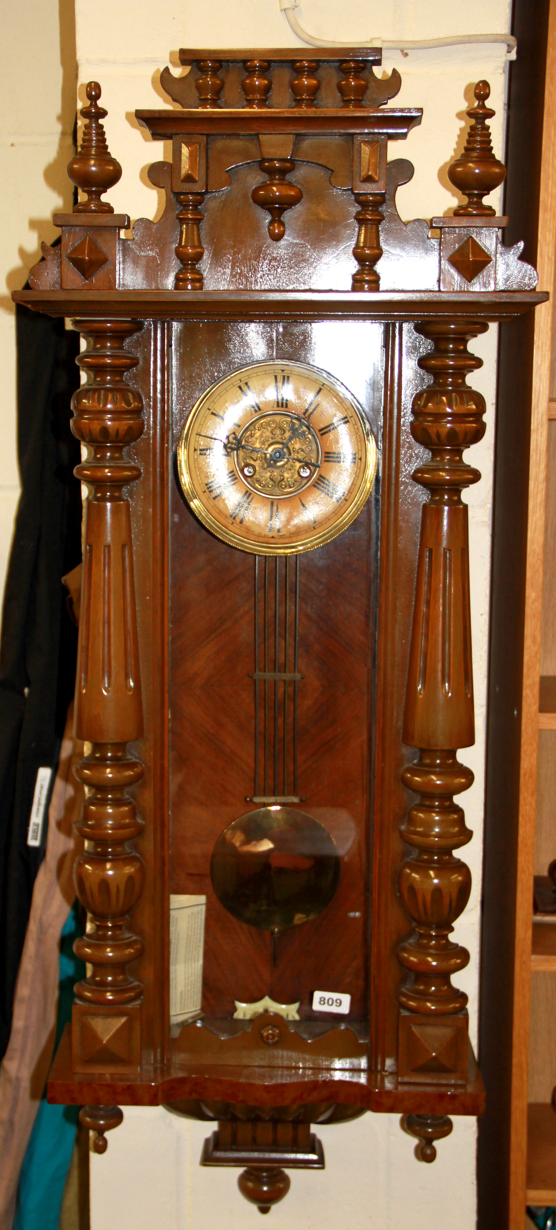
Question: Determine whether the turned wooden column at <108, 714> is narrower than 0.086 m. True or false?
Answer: true

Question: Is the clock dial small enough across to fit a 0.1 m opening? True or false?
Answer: false

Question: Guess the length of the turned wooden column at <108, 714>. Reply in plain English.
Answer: Around 0.72 m, longest side.

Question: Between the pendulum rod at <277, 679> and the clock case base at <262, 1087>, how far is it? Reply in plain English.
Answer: Straight line: 0.37 m.

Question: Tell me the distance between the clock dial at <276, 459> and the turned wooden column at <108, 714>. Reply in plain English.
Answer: The distance is about 0.27 m.

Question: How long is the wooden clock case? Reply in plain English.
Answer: It comes to about 1.03 m.

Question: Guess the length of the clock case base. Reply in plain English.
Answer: I make the clock case base about 0.39 m.

